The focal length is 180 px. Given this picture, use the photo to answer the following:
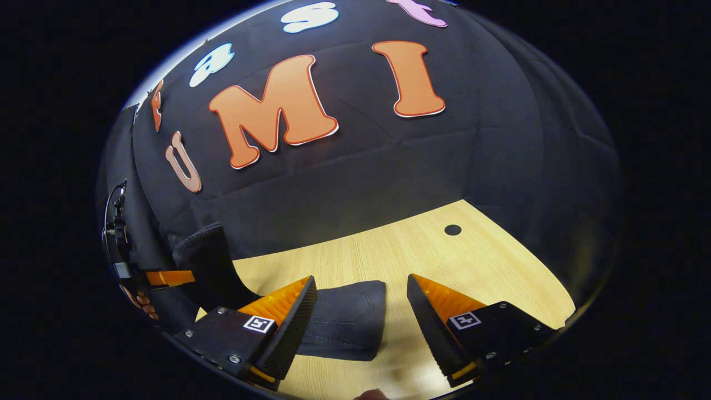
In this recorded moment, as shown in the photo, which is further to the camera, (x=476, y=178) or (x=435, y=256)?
(x=476, y=178)

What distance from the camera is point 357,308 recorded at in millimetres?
325

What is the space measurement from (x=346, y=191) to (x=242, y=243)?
0.54m

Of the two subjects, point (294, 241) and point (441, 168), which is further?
point (294, 241)

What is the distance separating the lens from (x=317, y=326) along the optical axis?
29.9 cm

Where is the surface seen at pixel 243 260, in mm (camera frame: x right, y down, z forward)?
(-539, 302, 682)

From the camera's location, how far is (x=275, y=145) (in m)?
0.43

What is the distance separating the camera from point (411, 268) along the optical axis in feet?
1.38

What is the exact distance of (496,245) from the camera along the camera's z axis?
0.38 metres

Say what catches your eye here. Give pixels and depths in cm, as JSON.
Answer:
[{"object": "table", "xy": [472, 260], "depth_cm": 36.9}]

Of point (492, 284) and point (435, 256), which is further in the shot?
point (435, 256)

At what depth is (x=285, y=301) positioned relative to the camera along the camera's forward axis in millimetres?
98

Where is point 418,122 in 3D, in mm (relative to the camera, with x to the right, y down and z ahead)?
(173, -261, 429)

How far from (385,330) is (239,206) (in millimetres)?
627

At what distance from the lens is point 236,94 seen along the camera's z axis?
323 mm

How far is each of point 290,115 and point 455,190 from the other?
60.8cm

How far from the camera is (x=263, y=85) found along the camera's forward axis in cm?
32.2

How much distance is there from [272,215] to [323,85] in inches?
19.18
